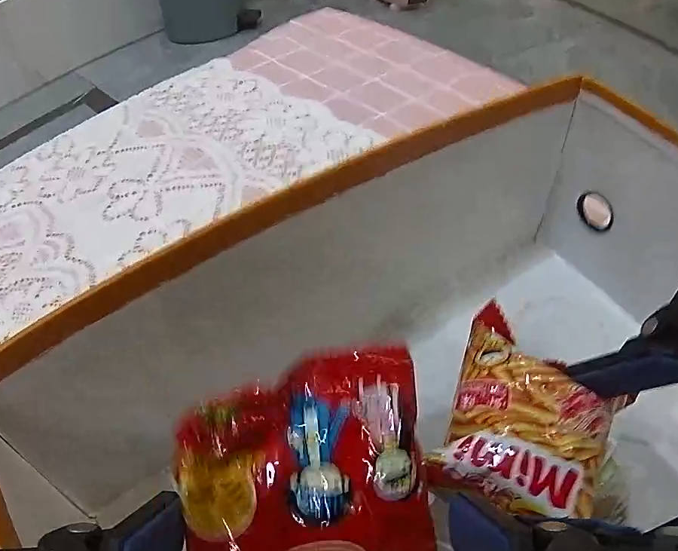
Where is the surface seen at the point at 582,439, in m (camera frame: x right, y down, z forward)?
(0.089, 0.056, 0.184)

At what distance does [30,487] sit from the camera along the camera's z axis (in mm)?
156

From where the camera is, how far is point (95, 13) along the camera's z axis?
4.611ft

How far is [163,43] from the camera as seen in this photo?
1.547m

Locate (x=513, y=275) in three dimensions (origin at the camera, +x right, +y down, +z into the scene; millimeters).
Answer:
(101, -2, 320)

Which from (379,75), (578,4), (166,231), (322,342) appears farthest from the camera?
(578,4)

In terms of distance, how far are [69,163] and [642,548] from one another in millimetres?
443

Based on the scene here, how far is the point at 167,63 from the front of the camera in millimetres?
1457

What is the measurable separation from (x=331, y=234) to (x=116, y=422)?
10.7 cm

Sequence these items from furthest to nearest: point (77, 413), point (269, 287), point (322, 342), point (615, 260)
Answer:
1. point (615, 260)
2. point (322, 342)
3. point (269, 287)
4. point (77, 413)

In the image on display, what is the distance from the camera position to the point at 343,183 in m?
0.205

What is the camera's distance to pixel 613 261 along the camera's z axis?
0.997 ft

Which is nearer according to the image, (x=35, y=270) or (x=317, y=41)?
(x=35, y=270)

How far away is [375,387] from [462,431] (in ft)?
0.240

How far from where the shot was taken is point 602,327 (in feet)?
0.972

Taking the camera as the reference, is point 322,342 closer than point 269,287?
No

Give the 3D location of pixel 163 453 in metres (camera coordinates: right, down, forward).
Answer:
(-0.072, 0.071, 0.215)

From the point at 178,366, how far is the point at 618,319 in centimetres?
24.4

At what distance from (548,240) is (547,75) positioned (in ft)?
4.211

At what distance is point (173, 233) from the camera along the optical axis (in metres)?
0.344

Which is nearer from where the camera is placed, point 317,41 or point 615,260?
point 615,260

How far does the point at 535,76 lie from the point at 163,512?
5.062 ft

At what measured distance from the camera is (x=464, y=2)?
177.4cm
